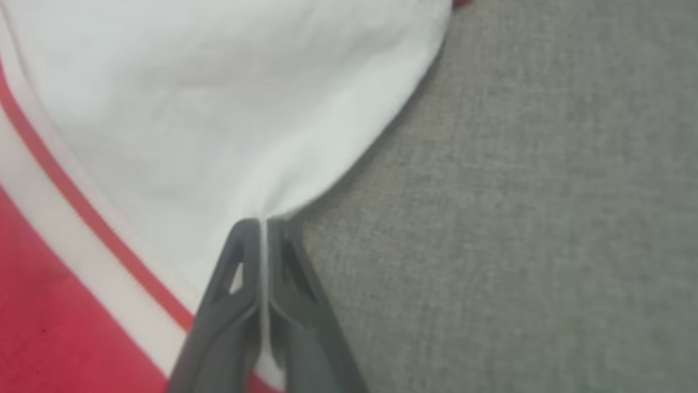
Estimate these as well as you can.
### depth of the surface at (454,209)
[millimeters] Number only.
107

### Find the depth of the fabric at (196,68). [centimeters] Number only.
10.4

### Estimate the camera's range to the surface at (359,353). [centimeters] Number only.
8.9

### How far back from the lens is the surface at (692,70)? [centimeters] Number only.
12.9

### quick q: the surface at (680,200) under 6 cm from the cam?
No.

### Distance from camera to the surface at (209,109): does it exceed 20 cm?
No.

